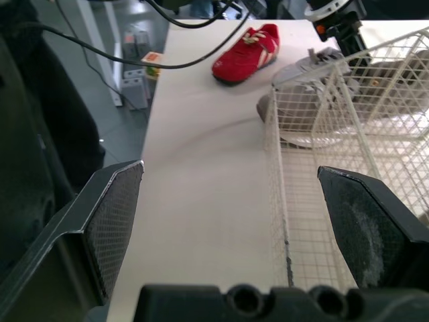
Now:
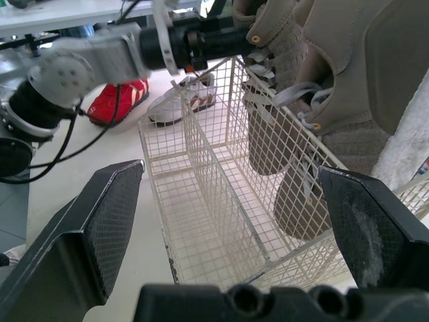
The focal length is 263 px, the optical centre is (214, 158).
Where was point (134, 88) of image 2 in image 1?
[264, 50]
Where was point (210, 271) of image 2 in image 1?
[303, 273]
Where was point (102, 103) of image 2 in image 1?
[230, 59]
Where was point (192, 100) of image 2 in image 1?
[325, 77]
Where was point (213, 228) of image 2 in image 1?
[316, 228]
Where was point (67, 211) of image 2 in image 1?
on the gripper
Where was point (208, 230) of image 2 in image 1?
[309, 228]
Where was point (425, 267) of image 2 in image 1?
on the gripper
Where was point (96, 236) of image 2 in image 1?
on the gripper
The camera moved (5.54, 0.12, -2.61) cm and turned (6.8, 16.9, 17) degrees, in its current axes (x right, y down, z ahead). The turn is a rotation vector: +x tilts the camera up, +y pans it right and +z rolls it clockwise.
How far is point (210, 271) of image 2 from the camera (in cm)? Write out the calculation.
Same point in image 1: (303, 273)
Lens distortion: small
Without the rotation = (303, 273) rotated by (-6.8, -16.9, -17) degrees = (259, 282)
Parallax in x = 259 - 210 = 49 px
Pixels from centre = 259 - 214 = 45 px
Depth = (focal length · move right - pixels from centre · move ahead) / parallax = (263 · 5.54 - 45 · (-2.61)) / 49 = (1457.02 - (-117.45)) / 49 = 1574.47 / 49 = 32.1 cm
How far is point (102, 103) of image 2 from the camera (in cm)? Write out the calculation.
Same point in image 1: (230, 59)
Lens distortion: small
Without the rotation = (230, 59) rotated by (-6.8, -16.9, -17) degrees = (127, 101)
Parallax in x = 127 - 102 = 25 px
Pixels from centre = 127 - 214 = -87 px
Depth = (focal length · move right - pixels from centre · move ahead) / parallax = (263 · 5.54 - (-87) · (-2.61)) / 25 = (1457.02 - 227.07) / 25 = 1229.95 / 25 = 49.2 cm
